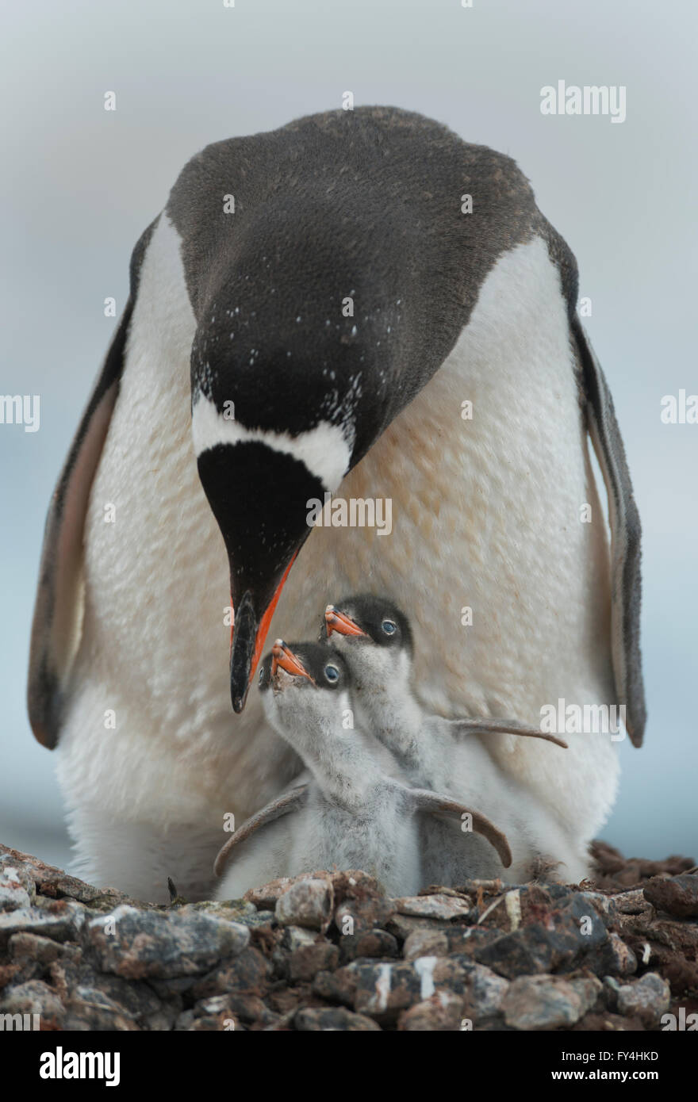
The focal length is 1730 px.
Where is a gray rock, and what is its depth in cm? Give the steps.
Location: (162, 943)
Opposite edges: (88, 943), (248, 941)
Apparent span = √((248 - 88)² + (943 - 941)²) = 160 px
Physical span ≈ 5.8 cm
Distance = focal length × physical span / apparent span = 1730 × 5.8 / 160 = 62.7 cm
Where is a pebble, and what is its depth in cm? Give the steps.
Location: (548, 1002)
Opposite edges: (502, 1008), (599, 992)
Apparent span = √((599 - 502)² + (1008 - 992)²) = 98 px
Physical span ≈ 3.4 cm
Distance = focal length × physical span / apparent span = 1730 × 3.4 / 98 = 60.0 cm
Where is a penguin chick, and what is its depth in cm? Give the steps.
Location: (336, 789)
Opposite edges: (266, 659), (393, 893)
Apparent span = √((393 - 266)² + (893 - 659)²) = 266 px
Physical span ≈ 12.2 cm
Distance = focal length × physical span / apparent span = 1730 × 12.2 / 266 = 79.3 cm
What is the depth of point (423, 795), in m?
0.788
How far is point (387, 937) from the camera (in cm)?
64.5
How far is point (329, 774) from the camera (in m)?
0.792
